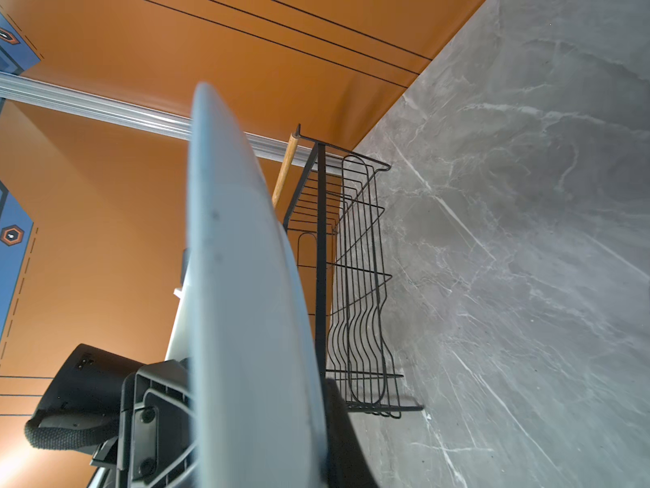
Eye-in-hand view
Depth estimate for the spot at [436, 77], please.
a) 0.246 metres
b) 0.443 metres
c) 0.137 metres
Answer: b
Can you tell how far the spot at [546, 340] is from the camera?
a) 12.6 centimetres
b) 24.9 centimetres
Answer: b
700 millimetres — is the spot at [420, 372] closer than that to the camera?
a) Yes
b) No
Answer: a
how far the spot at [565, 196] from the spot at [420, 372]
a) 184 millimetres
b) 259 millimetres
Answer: b
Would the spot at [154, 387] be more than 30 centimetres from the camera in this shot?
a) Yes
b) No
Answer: b
